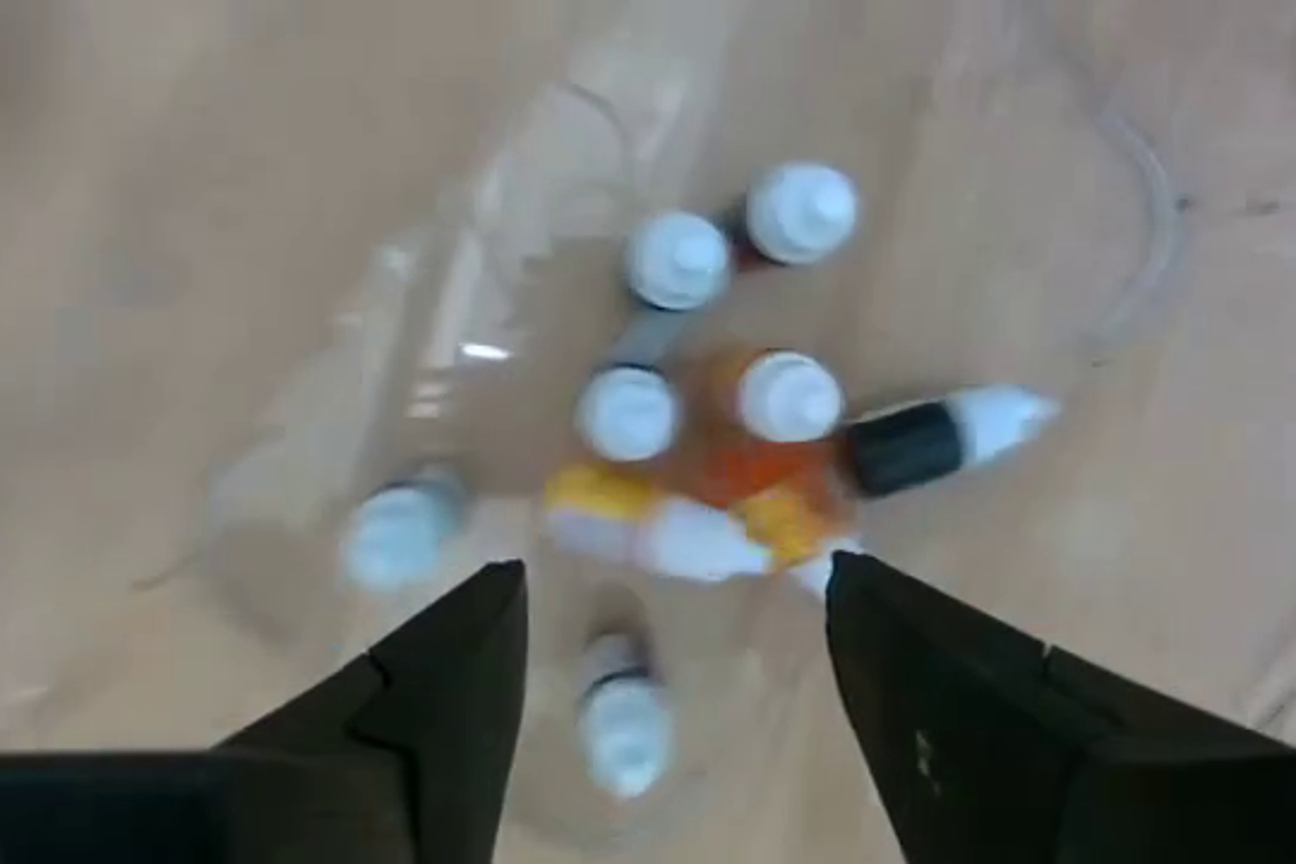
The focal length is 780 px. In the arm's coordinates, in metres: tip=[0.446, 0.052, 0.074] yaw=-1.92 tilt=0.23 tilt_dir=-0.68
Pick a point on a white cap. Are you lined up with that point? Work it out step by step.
White cap: at (788, 394)
Where the gripper would land: (626, 492)
Gap right in the image ≈ 0.026 m
Gap up in the image ≈ 0.023 m
Image right, in the arm's axes = (cos(yaw), sin(yaw)) = (cos(-1.92), sin(-1.92)) = (-0.342, -0.940)
Image up, in the arm's axes = (-sin(yaw), cos(yaw)) = (0.940, -0.342)
Move = gap right · image right + gap up · image up = 0.026 · (-0.342, -0.940) + 0.023 · (0.940, -0.342) = (0.013, -0.032) m
New position = tip + move = (0.446, 0.052) + (0.013, -0.032) = (0.459, 0.020) m
Length of the move = √(0.013² + (-0.032)²) = 0.035 m
Lined up (within 0.02 m)? 0.035 ≥ 0.02, so no
